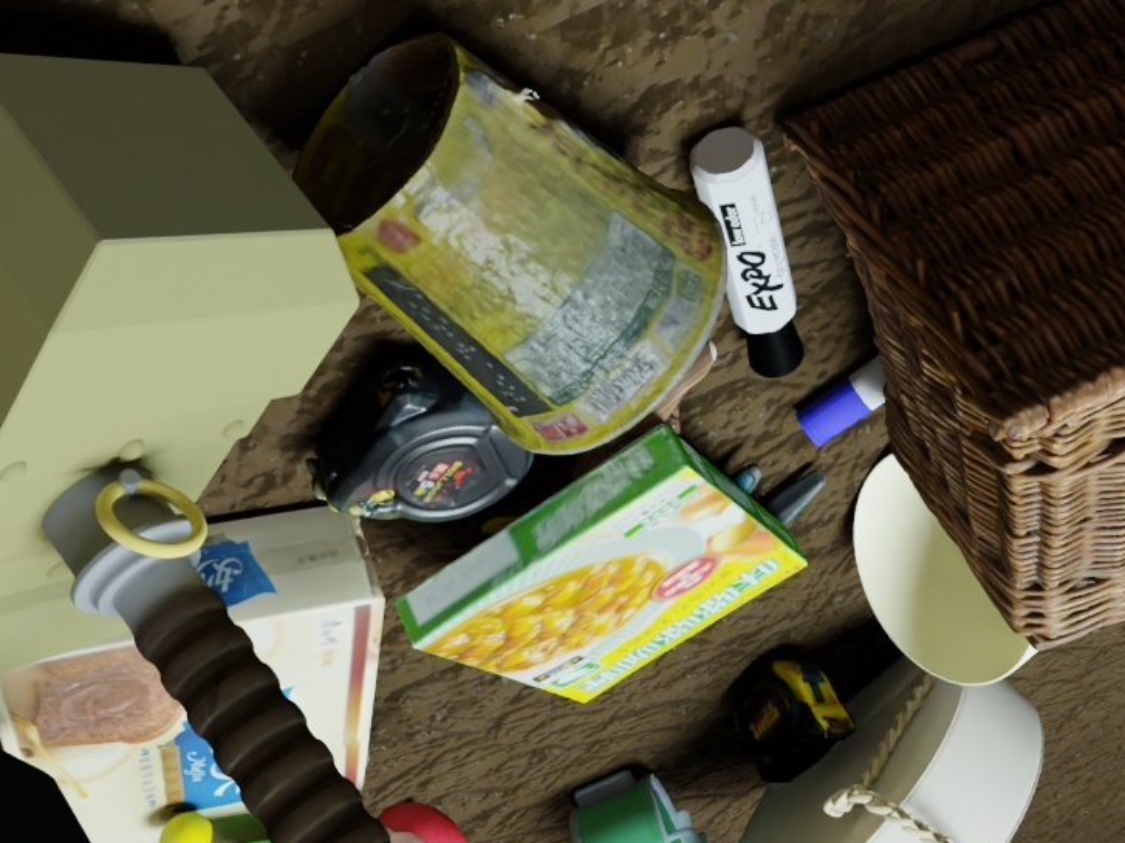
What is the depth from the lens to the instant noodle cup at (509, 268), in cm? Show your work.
Opposite edges: (315, 128), (685, 372)
Actual span parallel to the image plane ≈ 13.5 cm
Apparent span = √((685 - 315)² + (372 - 128)²) = 443 px
Focal length ≈ 1420 px
Distance from the camera = focal length · actual span / apparent span = 1420 · 13.5 / 443 = 43.3 cm
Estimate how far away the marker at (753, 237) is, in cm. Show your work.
Opposite edges: (718, 128), (777, 378)
Actual span parallel to the image plane ≈ 9.6 cm
Apparent span = √((777 - 718)² + (378 - 128)²) = 257 px
Distance from the camera = focal length · actual span / apparent span = 1420 · 9.6 / 257 = 53.0 cm
